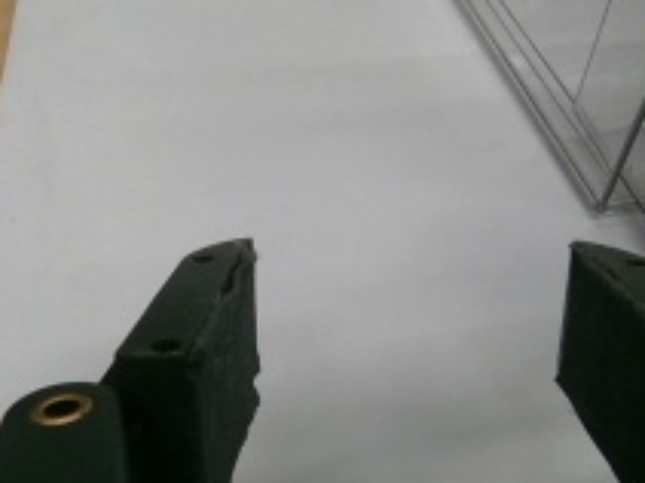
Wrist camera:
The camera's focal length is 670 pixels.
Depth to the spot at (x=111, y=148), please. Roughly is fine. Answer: Around 26 cm.
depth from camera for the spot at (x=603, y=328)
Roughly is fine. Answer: Around 9 cm.
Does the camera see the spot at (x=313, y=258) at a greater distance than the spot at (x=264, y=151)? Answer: No.
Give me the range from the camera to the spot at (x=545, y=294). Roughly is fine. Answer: Around 23 cm.
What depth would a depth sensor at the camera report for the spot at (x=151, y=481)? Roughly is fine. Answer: Around 8 cm.
